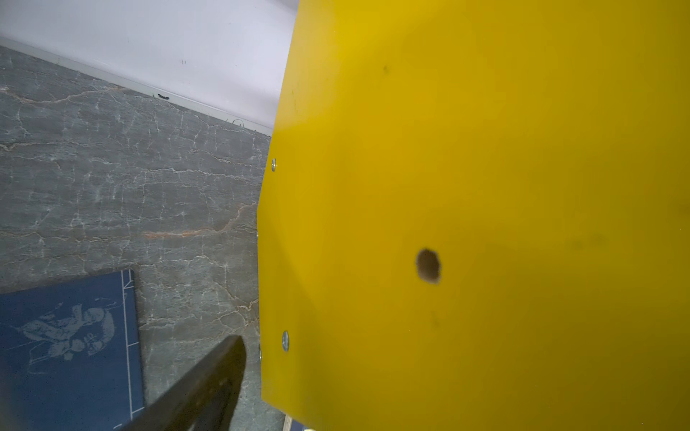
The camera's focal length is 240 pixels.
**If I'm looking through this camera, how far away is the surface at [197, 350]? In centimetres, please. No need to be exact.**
around 24 centimetres

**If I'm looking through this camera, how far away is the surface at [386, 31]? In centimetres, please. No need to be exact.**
around 6 centimetres

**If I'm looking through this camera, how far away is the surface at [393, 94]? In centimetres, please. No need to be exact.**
around 6 centimetres

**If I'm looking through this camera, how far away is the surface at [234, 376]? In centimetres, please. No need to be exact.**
around 9 centimetres

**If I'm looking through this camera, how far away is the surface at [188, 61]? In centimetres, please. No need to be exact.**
around 35 centimetres

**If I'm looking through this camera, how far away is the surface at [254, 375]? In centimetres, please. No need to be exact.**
around 25 centimetres

